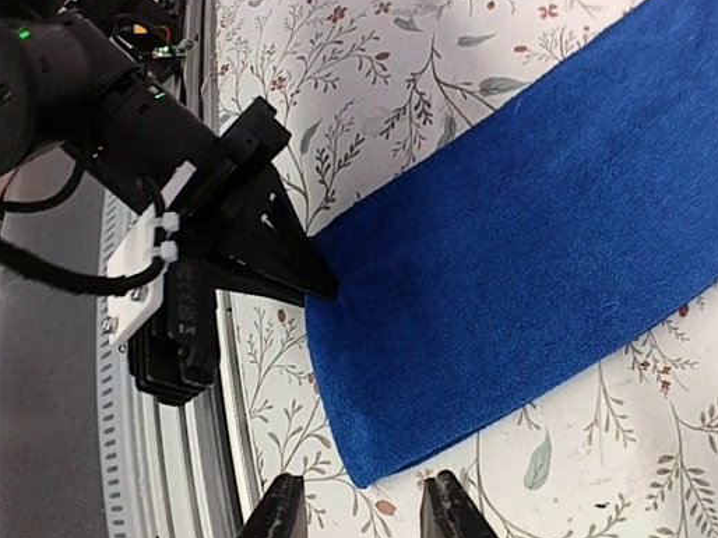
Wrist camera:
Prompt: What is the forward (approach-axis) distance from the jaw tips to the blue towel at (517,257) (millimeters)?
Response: 131 mm more.

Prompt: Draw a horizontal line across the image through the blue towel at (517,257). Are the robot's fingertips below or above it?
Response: In the image, the robot's fingertips are below the blue towel at (517,257).

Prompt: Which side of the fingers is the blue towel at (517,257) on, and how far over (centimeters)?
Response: It comes to 7.5 cm right.

